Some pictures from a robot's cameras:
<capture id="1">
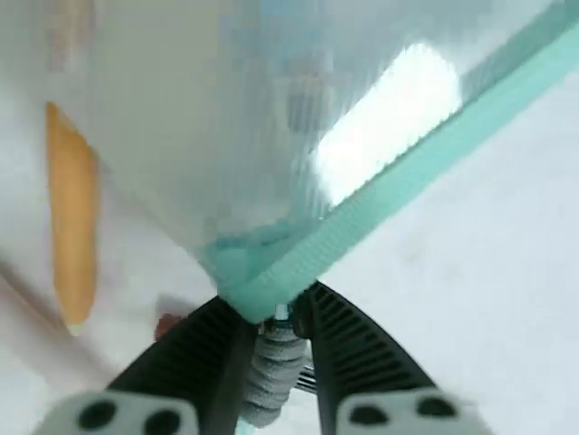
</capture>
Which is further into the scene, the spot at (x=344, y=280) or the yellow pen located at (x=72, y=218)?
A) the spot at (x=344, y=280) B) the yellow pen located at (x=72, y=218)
A

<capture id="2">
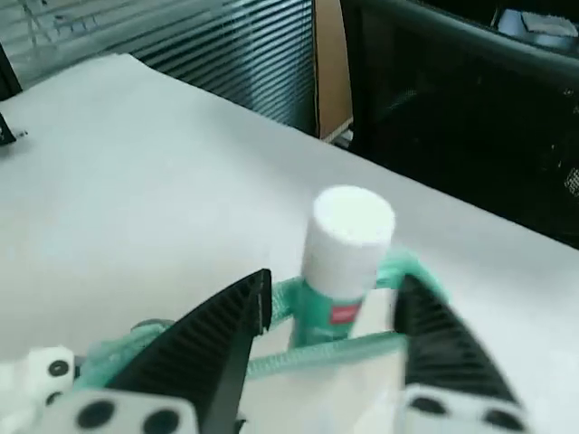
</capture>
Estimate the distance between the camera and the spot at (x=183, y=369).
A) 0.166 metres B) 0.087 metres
B

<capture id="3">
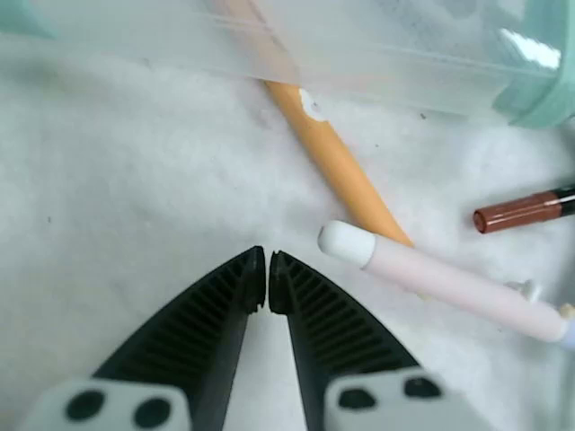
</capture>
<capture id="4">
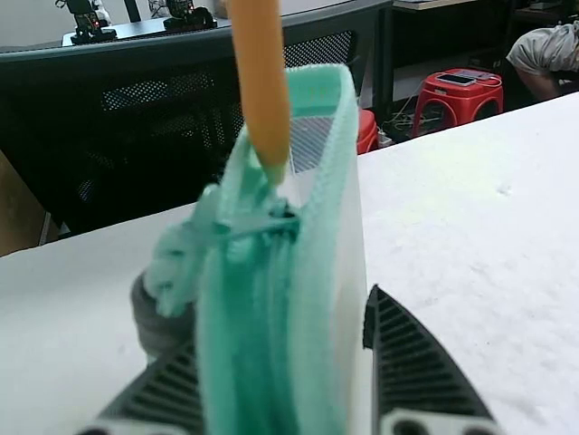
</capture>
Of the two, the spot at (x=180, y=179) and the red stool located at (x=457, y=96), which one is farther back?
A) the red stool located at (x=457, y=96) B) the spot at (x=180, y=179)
A

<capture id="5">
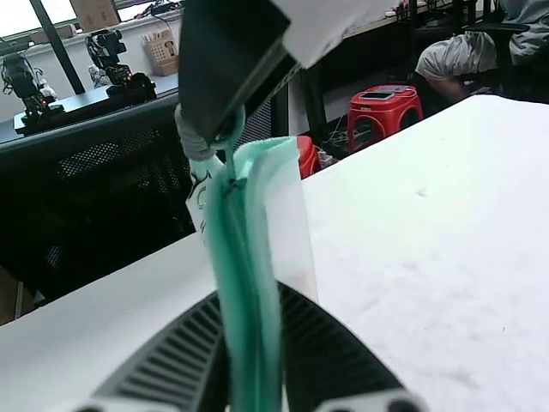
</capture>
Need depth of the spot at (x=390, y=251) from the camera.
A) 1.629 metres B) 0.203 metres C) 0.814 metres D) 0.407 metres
D

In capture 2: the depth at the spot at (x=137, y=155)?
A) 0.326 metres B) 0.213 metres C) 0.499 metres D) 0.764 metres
C

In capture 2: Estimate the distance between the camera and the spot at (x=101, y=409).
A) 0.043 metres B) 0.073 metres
B

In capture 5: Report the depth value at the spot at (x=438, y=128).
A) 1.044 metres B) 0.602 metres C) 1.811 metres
B

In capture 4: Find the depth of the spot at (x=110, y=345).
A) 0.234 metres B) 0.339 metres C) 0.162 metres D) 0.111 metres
B

